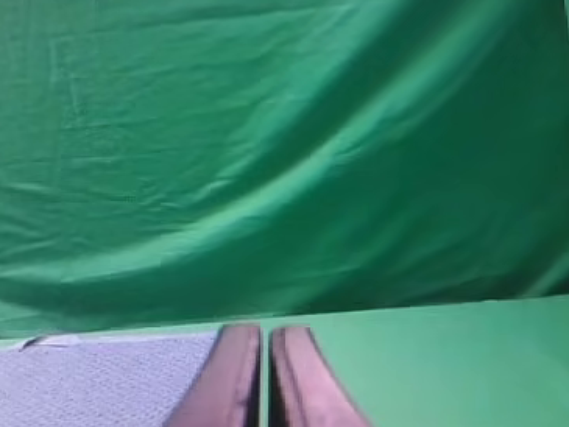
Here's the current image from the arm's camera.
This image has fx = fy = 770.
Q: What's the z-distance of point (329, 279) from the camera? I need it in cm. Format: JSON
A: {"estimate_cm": 78.2}
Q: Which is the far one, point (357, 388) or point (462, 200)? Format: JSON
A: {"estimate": "point (462, 200)"}
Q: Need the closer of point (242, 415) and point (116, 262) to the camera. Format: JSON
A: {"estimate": "point (242, 415)"}
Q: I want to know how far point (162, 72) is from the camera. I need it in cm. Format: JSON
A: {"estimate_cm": 74.1}
